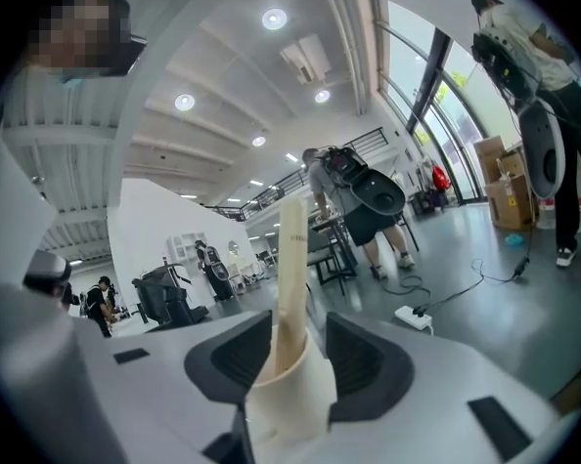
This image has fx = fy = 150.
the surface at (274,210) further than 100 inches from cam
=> yes
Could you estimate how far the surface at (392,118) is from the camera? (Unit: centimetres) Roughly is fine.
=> about 342 centimetres
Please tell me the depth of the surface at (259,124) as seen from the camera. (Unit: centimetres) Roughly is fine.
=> about 559 centimetres
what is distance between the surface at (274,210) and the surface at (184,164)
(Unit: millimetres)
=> about 4958 millimetres
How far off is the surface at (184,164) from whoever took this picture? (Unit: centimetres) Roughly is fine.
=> about 595 centimetres
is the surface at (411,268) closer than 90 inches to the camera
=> yes
